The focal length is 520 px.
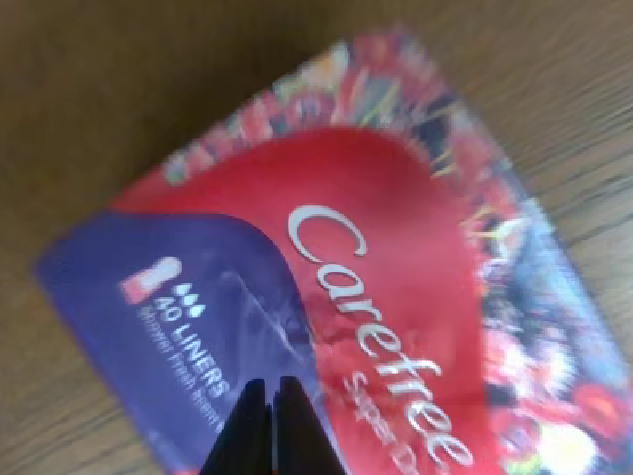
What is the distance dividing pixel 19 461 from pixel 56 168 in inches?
4.54

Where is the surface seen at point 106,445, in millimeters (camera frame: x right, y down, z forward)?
(-80, 79, 195)

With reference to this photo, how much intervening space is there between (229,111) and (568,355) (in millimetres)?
127

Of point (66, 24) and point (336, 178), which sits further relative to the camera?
point (66, 24)

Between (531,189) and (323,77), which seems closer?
(323,77)

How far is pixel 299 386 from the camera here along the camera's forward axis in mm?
90

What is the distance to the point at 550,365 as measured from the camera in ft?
0.441

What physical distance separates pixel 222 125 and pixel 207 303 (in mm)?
44

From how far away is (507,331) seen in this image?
0.434 ft

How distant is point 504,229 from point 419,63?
4.5 centimetres

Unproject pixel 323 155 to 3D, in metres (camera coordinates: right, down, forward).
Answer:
(0.002, -0.020, 0.126)

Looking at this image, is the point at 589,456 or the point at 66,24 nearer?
the point at 589,456

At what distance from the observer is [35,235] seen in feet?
0.607

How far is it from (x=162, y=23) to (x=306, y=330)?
120 mm

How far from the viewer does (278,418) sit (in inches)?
3.03

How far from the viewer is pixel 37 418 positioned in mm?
193

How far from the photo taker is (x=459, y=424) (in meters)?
0.134

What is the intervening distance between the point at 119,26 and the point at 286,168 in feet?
0.322

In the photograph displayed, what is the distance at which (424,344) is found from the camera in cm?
13.1

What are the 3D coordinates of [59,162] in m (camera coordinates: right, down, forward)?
(-0.093, -0.027, 0.181)

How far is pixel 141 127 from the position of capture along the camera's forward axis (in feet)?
0.590
